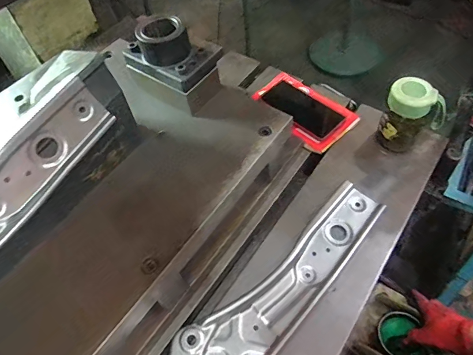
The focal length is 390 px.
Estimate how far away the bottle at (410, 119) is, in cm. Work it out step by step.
Edges: (405, 76), (405, 152)
Physical size ≈ 12.7 cm
Size in the image = 152 - 76 = 76 px
Distance = focal length * physical size / size in the image = 390 * 12.7 / 76 = 65.2 cm
